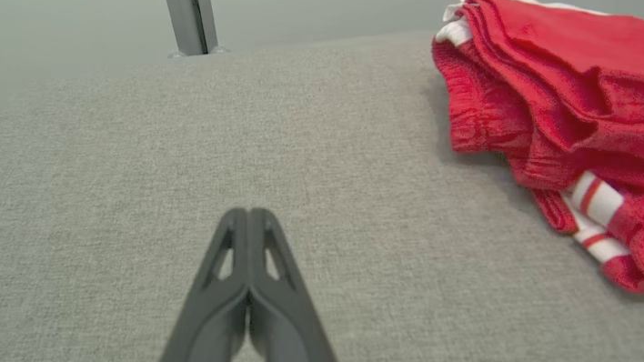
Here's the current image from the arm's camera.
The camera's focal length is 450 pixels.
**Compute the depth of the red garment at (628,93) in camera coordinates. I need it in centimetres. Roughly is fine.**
about 19 centimetres

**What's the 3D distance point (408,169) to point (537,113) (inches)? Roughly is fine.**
about 3 inches

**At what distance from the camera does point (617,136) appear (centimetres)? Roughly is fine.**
about 19 centimetres

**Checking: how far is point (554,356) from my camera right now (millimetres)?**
about 177 millimetres

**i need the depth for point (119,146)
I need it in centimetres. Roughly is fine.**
about 28 centimetres

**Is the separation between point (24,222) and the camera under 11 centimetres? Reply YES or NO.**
NO

